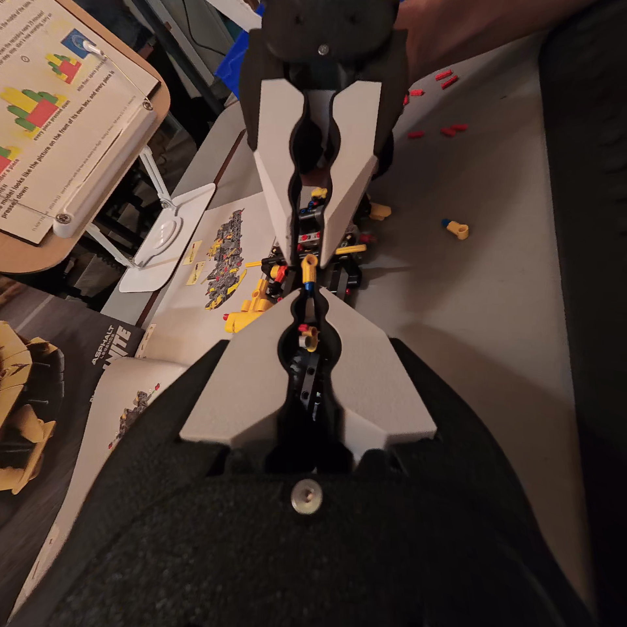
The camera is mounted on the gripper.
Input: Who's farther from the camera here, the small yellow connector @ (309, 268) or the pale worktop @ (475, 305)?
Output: the pale worktop
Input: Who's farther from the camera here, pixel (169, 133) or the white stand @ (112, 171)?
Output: pixel (169, 133)
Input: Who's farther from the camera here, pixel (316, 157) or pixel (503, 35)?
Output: pixel (503, 35)
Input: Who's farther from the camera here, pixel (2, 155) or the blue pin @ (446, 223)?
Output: pixel (2, 155)
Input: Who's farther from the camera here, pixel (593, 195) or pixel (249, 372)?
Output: pixel (593, 195)
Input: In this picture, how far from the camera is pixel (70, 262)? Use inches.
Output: 70.6 in
